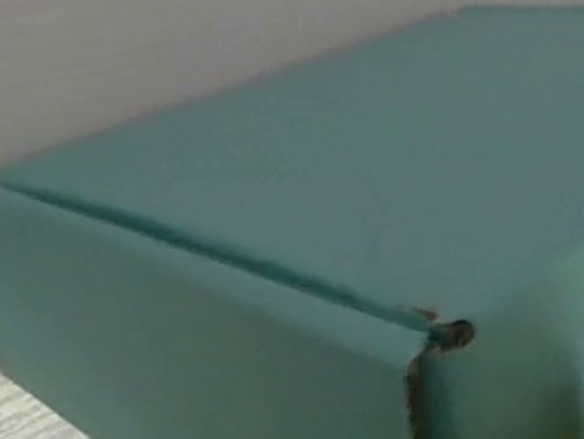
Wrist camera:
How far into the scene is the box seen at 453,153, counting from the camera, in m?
Roughly 0.121 metres.
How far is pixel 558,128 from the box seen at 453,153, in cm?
My estimate is 1.6 centimetres.
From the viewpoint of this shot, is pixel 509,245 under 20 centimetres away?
yes
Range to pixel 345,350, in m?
0.081 metres from the camera.
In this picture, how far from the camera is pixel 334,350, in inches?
About 3.2 inches.
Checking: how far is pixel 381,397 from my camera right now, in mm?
The camera is 80 millimetres from pixel 381,397.
